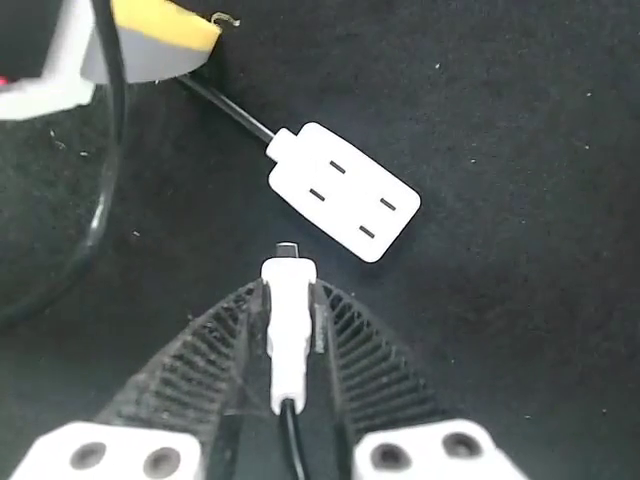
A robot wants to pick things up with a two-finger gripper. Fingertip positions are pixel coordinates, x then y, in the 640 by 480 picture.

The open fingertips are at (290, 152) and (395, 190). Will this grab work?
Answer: No

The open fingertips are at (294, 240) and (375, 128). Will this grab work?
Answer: Yes

